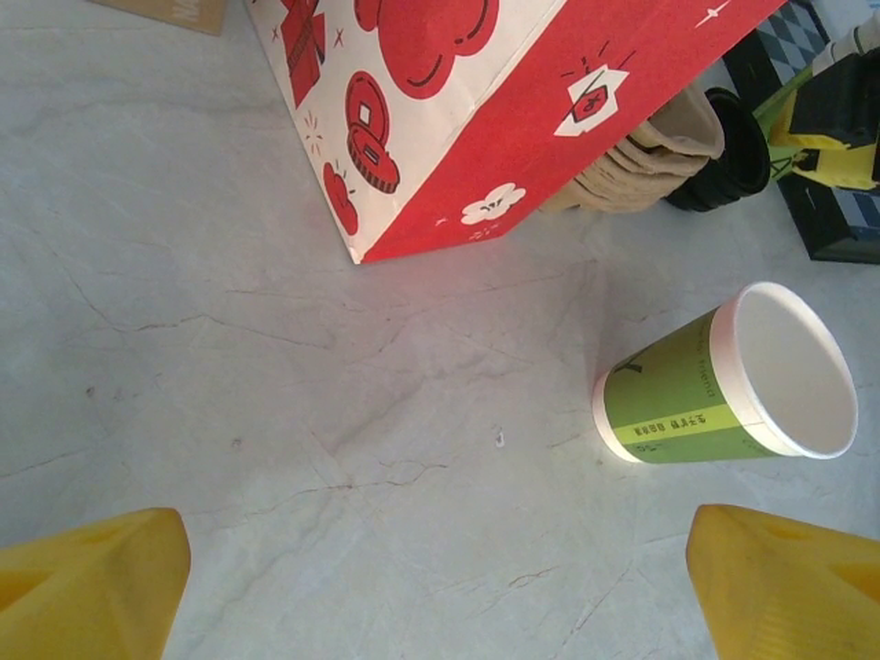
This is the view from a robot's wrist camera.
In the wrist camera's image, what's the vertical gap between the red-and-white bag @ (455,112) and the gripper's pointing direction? Up: 2.3 inches.
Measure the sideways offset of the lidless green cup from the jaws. Right: 5.2 inches.
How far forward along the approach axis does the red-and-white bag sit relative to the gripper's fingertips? About 5.7 inches.
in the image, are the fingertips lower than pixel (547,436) Yes.
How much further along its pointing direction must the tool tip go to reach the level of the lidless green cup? About 5.5 inches.
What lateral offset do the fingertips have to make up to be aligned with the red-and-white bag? Right: 0.3 inches.
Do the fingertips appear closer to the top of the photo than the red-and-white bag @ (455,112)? No.
